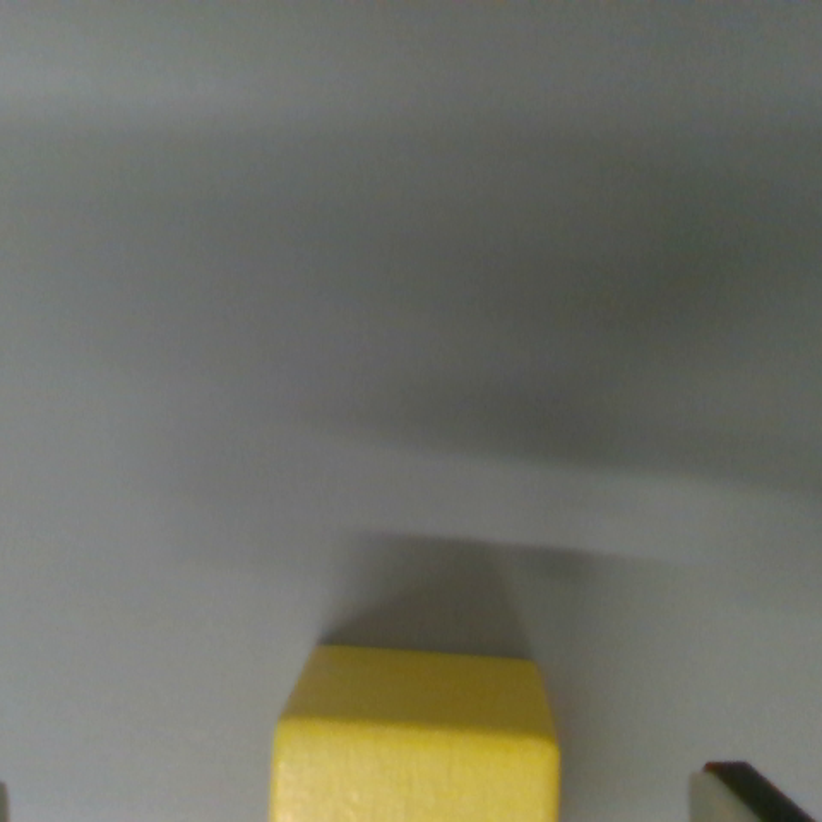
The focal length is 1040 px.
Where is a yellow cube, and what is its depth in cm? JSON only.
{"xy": [389, 735], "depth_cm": 16.2}
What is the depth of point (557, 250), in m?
0.194
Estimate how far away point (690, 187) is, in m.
0.191
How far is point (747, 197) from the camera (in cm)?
19.1
